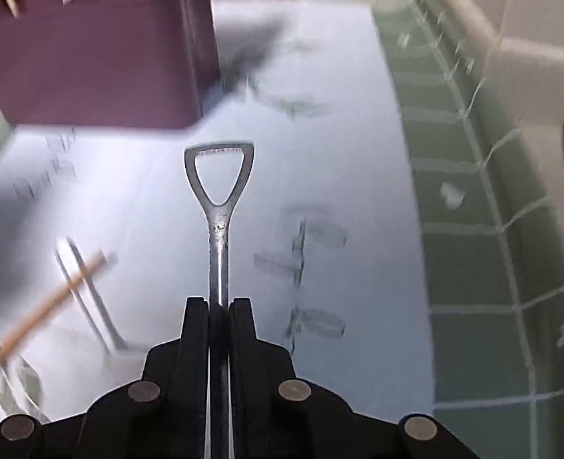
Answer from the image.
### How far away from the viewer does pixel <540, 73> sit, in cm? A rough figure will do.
24 centimetres

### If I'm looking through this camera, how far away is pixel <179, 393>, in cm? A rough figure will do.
8 centimetres

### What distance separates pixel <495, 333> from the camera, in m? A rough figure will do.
0.17 metres

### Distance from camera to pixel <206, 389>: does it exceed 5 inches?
no

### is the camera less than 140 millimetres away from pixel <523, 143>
no

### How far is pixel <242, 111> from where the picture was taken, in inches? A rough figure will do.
11 inches

